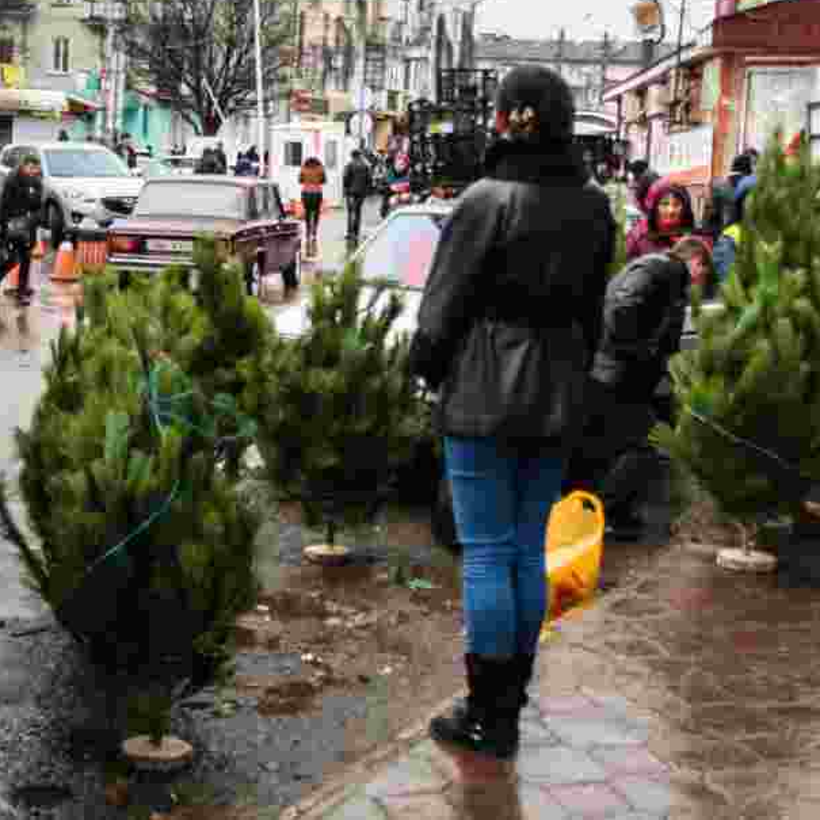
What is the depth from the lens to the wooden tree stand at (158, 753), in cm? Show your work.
Edge pixels: (122, 754), (195, 752)
Actual span parallel to the image plane ≈ 21.3 cm
Span in pixels = √((195 − 122)² + (754 − 752)²) = 73 px
Focal length ≈ 1610 px
Depth = focal length × actual span / span in pixels = 1610 × 21.3 / 73 = 469.8 cm
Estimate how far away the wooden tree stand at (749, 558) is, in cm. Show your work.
Edge pixels: (714, 556), (777, 561)
Actual span parallel to the image plane ≈ 28.0 cm
Span in pixels = √((777 − 714)² + (561 − 556)²) = 63 px
Depth = focal length × actual span / span in pixels = 1610 × 28.0 / 63 = 715.6 cm
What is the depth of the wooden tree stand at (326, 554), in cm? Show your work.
Edge pixels: (302, 554), (350, 554)
Actual span parallel to the image plane ≈ 22.4 cm
Span in pixels = 350 − 302 = 48 px
Depth = focal length × actual span / span in pixels = 1610 × 22.4 / 48 = 751.3 cm
